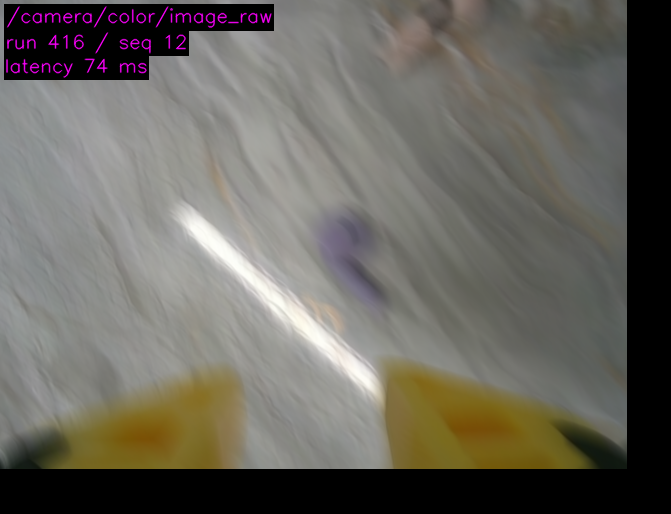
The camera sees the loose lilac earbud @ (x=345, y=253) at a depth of 13.3 centimeters.
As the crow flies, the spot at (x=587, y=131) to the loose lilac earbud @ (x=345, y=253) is 7.5 centimeters.
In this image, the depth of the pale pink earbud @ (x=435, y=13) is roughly 11.1 centimeters.
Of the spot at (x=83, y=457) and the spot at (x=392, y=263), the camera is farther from the spot at (x=392, y=263).
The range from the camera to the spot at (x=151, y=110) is 15.7 centimeters.
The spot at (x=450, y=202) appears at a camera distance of 12.9 centimeters.
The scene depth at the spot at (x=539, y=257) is 12.3 centimeters.
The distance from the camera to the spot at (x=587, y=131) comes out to 11.6 centimeters.
